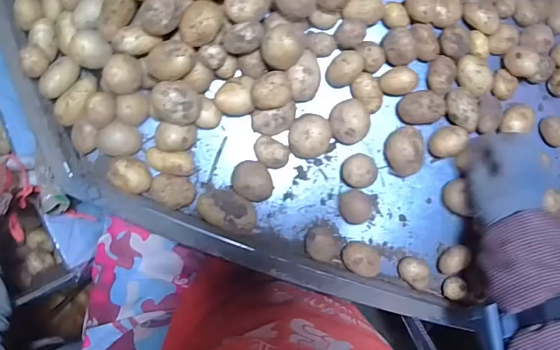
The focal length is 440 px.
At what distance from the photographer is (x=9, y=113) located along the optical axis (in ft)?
1.627

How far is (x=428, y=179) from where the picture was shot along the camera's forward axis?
1.833 feet

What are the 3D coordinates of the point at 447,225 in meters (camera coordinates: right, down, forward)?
(0.227, 0.072, 0.563)

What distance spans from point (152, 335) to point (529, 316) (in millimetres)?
406

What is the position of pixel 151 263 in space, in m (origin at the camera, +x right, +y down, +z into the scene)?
(-0.156, 0.108, 0.506)

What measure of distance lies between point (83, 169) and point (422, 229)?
0.452 m

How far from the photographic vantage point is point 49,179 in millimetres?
475

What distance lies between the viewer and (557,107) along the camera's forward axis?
560 millimetres

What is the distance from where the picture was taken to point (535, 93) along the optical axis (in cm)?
55.6

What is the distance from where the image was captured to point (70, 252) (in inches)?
20.31

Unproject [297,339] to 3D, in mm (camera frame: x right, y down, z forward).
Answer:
(14, 151, 379)

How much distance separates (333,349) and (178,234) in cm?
22.2

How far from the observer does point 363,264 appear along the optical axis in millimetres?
524

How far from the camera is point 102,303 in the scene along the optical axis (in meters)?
0.526

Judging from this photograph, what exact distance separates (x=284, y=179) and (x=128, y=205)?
0.194 m

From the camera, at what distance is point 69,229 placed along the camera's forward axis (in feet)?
1.776
